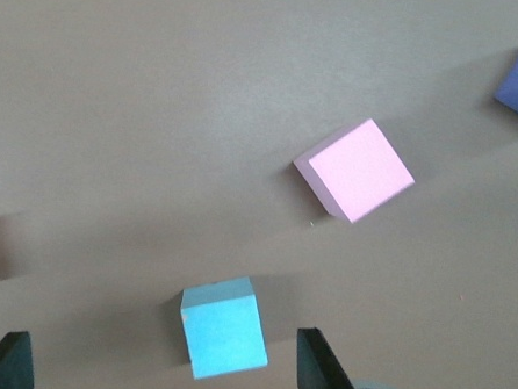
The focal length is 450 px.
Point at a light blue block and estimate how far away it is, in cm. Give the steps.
Location: (220, 314)
Edge pixels: (214, 284), (231, 372)
Size in pixels = sqrt((231 - 214)^2 + (372 - 284)^2) = 90 px
Real size ≈ 7.4 cm
Depth = focal length * real size / size in pixels = 450 * 7.4 / 90 = 37.0 cm
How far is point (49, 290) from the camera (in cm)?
42.5
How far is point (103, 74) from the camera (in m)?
0.418
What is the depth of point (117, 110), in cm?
41.8
